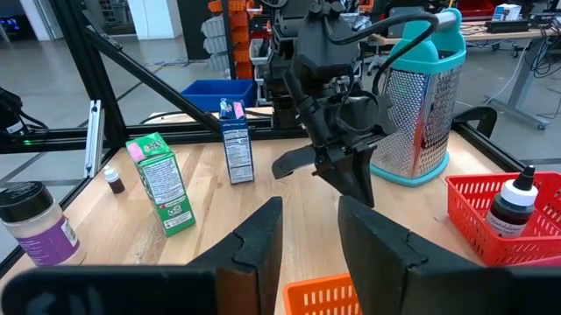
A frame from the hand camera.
Would a 300 mm advance of the TCP along its approach vector fall short of the dark bottle seen at (514, 210)? No
In the tool frame, what's the up-or-down component of the offset to the dark bottle seen at (514, 210) from the tool axis? Go 96 mm down.
Should you shift left or right to be lined up with the dark bottle seen at (514, 210)? Looks like right.
